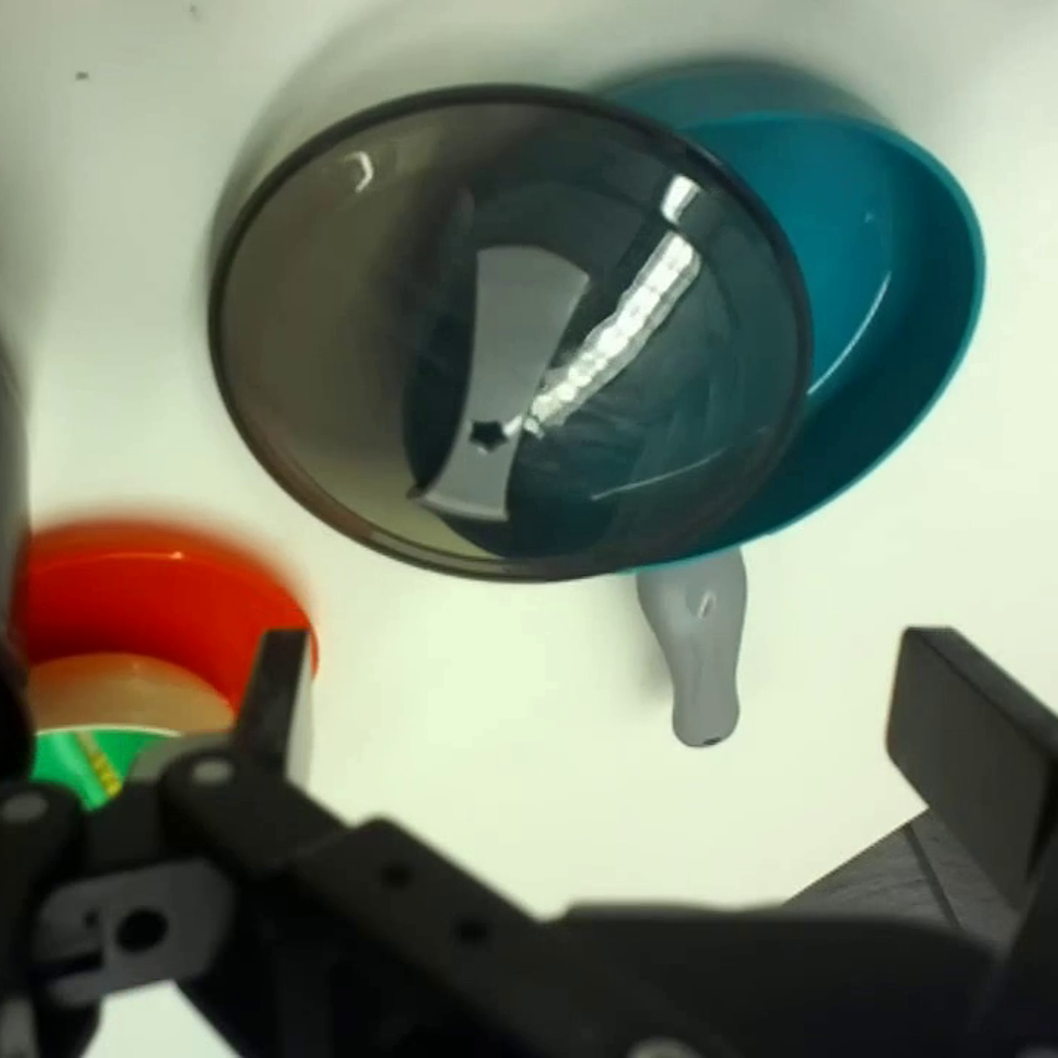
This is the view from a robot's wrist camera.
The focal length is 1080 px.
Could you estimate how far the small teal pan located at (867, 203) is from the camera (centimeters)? 20.6
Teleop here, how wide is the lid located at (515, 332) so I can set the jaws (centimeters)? 10.8
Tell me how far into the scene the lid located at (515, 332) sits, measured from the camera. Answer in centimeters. 19.5
